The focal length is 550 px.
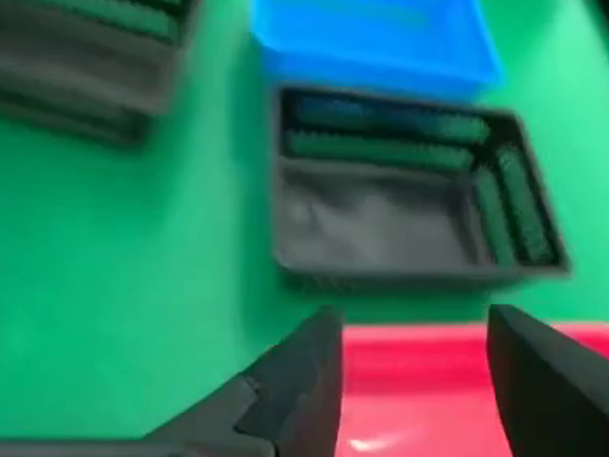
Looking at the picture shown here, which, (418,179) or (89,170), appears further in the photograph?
(418,179)

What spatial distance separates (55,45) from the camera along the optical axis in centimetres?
32.8

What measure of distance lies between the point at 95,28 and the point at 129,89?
0.05 metres

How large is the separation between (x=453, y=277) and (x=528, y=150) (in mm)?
95

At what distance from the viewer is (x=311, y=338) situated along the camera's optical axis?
8.8 cm

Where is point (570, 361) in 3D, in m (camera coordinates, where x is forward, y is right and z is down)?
(0.075, 0.038, 0.019)

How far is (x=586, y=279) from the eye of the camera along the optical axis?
0.33 metres

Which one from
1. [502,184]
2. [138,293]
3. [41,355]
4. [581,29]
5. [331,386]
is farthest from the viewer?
[581,29]

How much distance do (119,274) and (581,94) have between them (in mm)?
374

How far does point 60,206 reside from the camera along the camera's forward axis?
279mm

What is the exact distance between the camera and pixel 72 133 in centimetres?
29.9

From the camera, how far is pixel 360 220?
1.014 feet

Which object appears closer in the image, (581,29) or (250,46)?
(250,46)

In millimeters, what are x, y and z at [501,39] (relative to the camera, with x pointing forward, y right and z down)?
(438, 162, -155)

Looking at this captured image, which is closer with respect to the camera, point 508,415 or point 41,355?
point 508,415

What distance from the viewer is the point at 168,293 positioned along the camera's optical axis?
0.27m

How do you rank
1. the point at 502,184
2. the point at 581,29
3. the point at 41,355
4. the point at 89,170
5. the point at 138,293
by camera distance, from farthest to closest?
the point at 581,29 > the point at 502,184 > the point at 89,170 > the point at 138,293 > the point at 41,355

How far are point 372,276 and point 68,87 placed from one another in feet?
0.53

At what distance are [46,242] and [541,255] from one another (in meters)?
0.24

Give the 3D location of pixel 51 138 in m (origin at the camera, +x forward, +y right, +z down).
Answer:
(0.298, -0.129, -0.046)

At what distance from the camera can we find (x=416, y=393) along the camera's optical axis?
25.3 centimetres

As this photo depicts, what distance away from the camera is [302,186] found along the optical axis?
0.31 m
